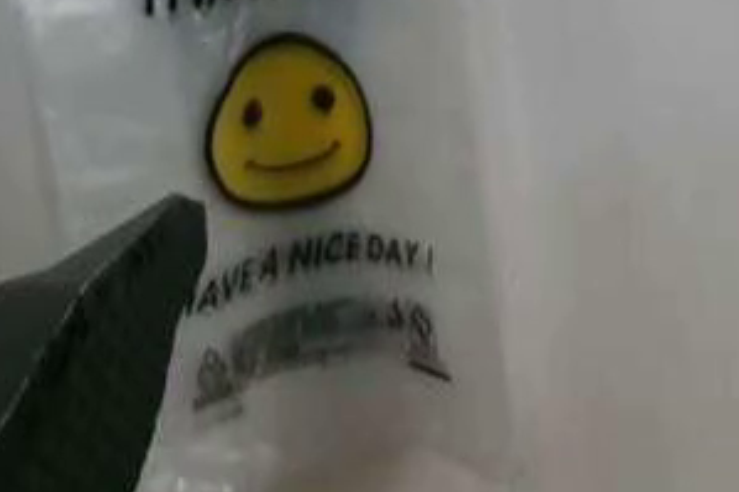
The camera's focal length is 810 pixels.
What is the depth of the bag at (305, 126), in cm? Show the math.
Physical size ~ 26.1 cm
Endpoints: (52, 165), (470, 102)
Apparent size = sqrt((470 - 52)**2 + (165 - 102)**2) = 423 px
Depth = focal length * physical size / apparent size = 810 * 26.1 / 423 = 50.0 cm
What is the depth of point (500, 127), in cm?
54.2
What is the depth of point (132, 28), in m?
0.489
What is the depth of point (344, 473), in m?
0.619
